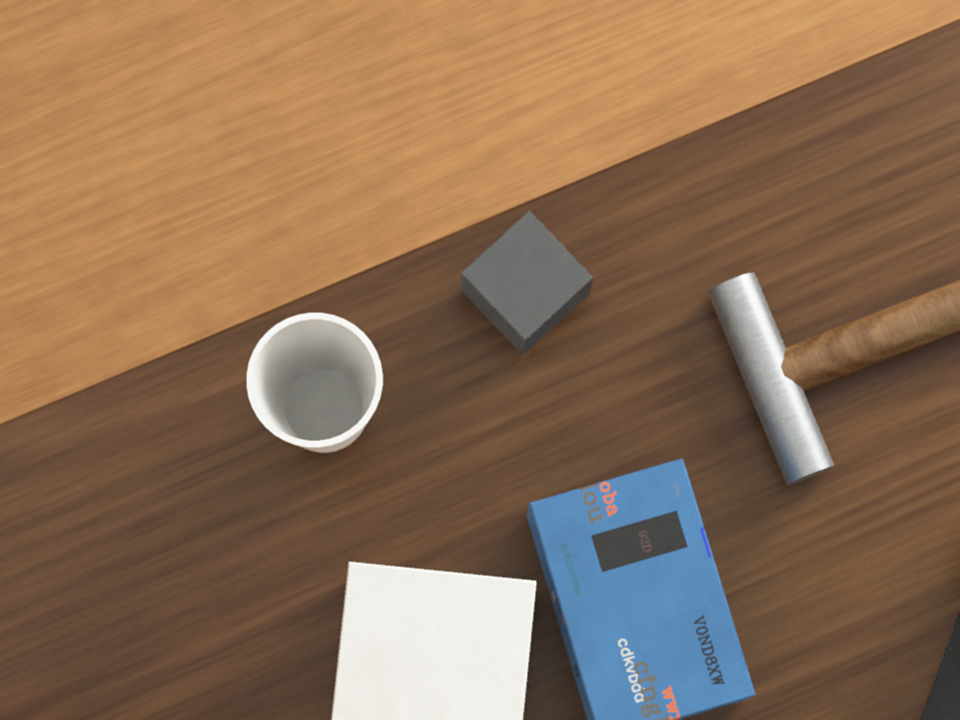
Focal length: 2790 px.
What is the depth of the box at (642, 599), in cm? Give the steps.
Real size ≈ 8.3 cm
Endpoints: (559, 624), (718, 577)
Size in pixels = √((718 - 559)² + (624 - 577)²) = 166 px
Distance = focal length · real size / size in pixels = 2790 · 8.3 / 166 = 139.5 cm
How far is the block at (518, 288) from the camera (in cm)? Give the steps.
Real size ≈ 5.4 cm
Endpoints: (488, 318), (563, 247)
Size in pixels = √((563 - 488)² + (318 - 247)²) = 103 px
Distance = focal length · real size / size in pixels = 2790 · 5.4 / 103 = 146.3 cm
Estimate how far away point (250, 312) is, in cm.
224.9
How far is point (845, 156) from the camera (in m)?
1.502
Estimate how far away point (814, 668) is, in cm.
145.8
